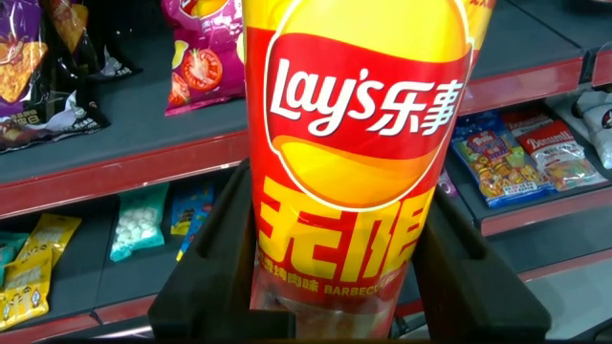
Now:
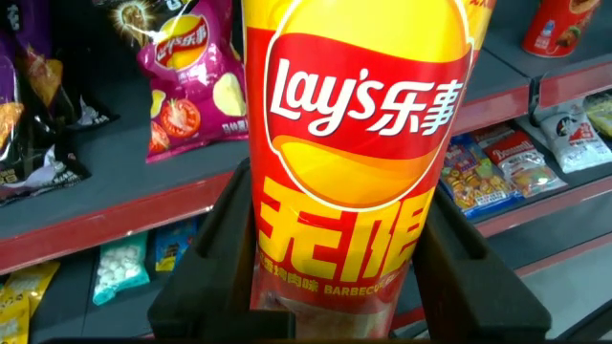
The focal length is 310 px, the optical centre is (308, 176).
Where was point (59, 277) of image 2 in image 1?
[81, 231]
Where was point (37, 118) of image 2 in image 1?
[61, 62]
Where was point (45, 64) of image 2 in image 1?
[70, 8]
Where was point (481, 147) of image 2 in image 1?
[514, 135]
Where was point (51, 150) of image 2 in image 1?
[72, 95]
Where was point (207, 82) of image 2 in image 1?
[230, 32]
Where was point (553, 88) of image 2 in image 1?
[610, 62]
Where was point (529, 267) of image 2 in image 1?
[552, 266]
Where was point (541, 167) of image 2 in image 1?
[580, 160]
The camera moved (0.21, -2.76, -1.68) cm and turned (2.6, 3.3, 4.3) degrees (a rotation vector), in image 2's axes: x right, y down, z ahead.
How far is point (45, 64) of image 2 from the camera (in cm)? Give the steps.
Match in image 1: (70, 8)
Lens distortion: small
Corrected for the turn = (70, 8) rotated by (-2.6, -3.3, -4.3) degrees = (34, 37)
Disparity in y = 37 - 64 = -27 px
Pixels from centre = 37 - 176 = -139 px
Depth = (focal length · move down - pixels from centre · move ahead) / disparity = (310 · (-2.76) - (-139) · (-1.68)) / (-27) = (-855.6 - 233.52) / (-27) = -1089.12 / (-27) = 40.3 cm
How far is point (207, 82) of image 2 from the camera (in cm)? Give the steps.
Match in image 1: (230, 32)
Lens distortion: small
Corrected for the turn = (230, 32) rotated by (-2.6, -3.3, -4.3) degrees = (202, 53)
Disparity in y = 53 - 82 = -29 px
Pixels from centre = 53 - 176 = -123 px
Depth = (focal length · move down - pixels from centre · move ahead) / disparity = (310 · (-2.76) - (-123) · (-1.68)) / (-29) = (-855.6 - 206.64) / (-29) = -1062.24 / (-29) = 36.6 cm
